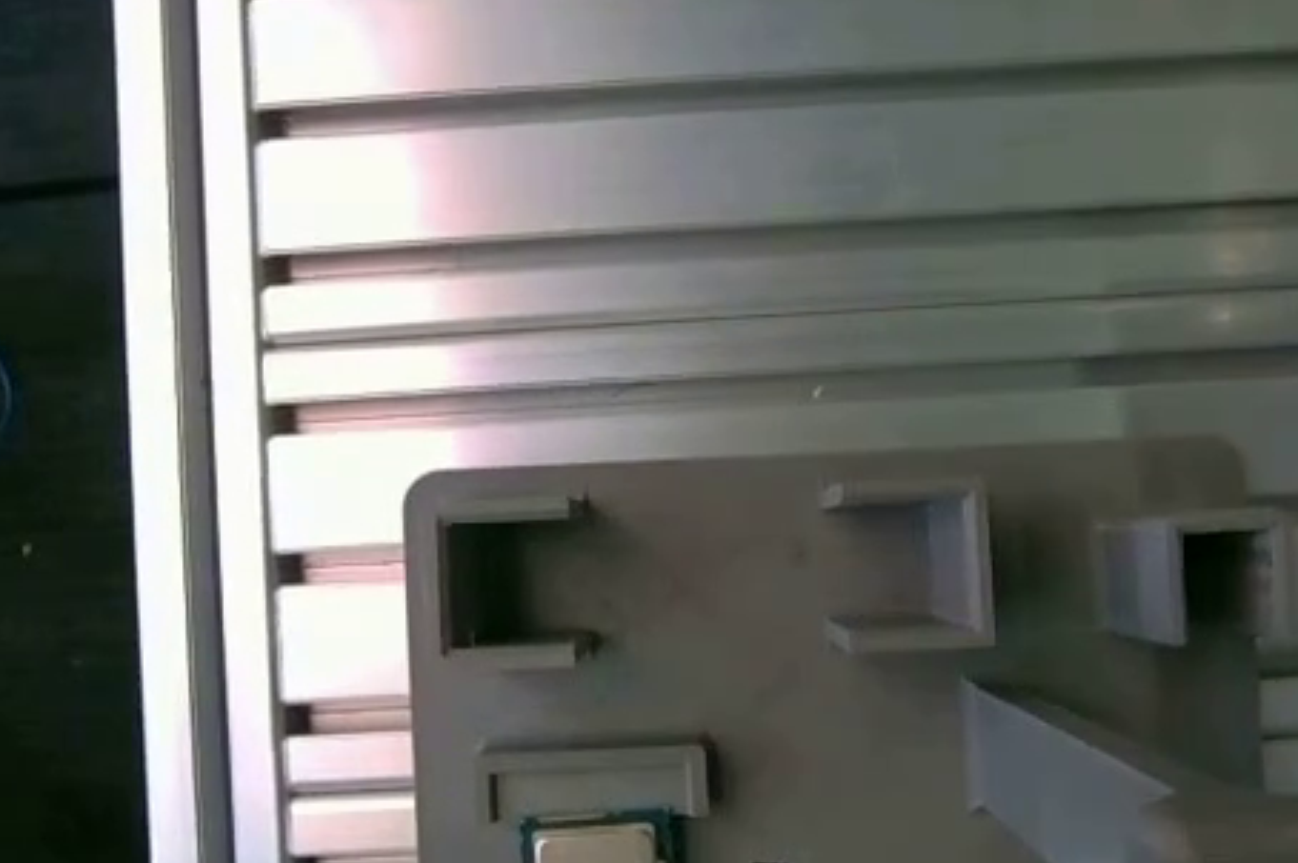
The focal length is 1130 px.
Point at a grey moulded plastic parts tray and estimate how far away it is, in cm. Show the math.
Pixel: (727, 647)
Opposite edges: (421, 797), (1255, 762)
Apparent span = √((1255 - 421)² + (797 - 762)²) = 835 px
True span ≈ 21.6 cm
Distance from the camera = focal length × true span / apparent span = 1130 × 21.6 / 835 = 29.2 cm
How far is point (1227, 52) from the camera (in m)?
0.302
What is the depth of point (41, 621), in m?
1.168
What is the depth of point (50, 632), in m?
1.167
